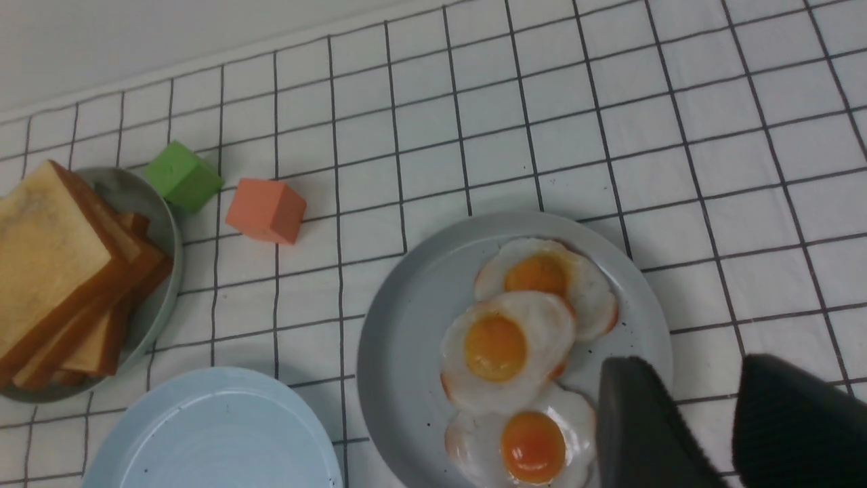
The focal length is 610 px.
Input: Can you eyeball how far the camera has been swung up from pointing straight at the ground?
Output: 26 degrees
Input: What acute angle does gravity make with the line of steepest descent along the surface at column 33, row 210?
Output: 87 degrees
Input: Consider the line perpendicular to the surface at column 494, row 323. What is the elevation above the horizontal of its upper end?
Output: 75 degrees
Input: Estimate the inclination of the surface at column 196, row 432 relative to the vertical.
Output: 88 degrees
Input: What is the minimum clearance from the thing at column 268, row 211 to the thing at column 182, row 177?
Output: 4.0 cm
